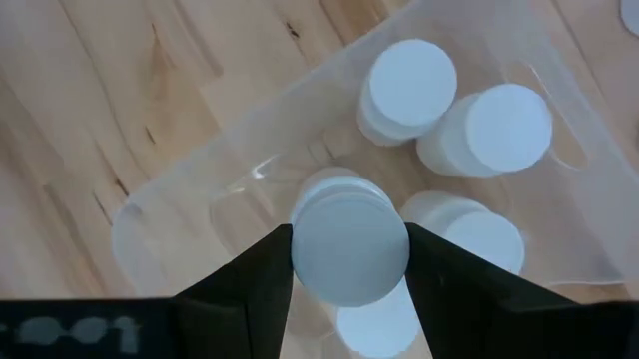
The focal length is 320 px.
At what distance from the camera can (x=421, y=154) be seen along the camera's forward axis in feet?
0.622

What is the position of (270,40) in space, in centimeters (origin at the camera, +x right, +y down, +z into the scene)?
(-3.3, -9.2, 20.7)

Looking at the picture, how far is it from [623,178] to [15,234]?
40.7cm

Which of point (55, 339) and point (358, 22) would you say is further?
point (358, 22)

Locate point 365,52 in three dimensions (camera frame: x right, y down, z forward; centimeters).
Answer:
(2.8, -8.3, 20.4)

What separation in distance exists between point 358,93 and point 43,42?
21.7cm

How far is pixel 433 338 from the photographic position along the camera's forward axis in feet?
0.268

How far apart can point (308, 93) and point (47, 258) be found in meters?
0.217

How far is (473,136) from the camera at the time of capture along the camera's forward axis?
130mm

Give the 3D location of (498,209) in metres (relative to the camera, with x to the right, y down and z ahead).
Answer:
(0.112, 0.017, 0.204)

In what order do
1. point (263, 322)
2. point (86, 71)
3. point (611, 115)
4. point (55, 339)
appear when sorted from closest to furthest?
1. point (55, 339)
2. point (263, 322)
3. point (611, 115)
4. point (86, 71)

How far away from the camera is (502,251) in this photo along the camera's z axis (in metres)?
0.132

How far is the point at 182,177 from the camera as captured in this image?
216 millimetres

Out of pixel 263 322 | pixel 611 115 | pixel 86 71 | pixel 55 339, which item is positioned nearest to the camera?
pixel 55 339

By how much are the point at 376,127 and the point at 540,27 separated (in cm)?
13.5

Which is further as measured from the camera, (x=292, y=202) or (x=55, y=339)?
(x=292, y=202)

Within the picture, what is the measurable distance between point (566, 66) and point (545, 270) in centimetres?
12.8

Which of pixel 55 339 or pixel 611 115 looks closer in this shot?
pixel 55 339

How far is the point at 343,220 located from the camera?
0.309 feet

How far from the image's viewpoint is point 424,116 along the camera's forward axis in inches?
5.19

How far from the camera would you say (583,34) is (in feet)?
0.639

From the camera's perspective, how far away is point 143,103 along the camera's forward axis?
0.215m

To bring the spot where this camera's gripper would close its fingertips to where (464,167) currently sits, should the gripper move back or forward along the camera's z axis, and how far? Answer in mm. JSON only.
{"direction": "forward", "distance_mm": 37}

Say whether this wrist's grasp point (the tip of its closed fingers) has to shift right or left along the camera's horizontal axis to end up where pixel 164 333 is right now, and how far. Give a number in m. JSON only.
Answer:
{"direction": "left", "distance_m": 0.028}

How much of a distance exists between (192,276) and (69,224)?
0.311 ft

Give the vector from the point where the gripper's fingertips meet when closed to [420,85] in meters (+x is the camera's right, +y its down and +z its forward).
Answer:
(0.030, -0.059, 0.021)

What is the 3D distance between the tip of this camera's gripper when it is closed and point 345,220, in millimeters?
18
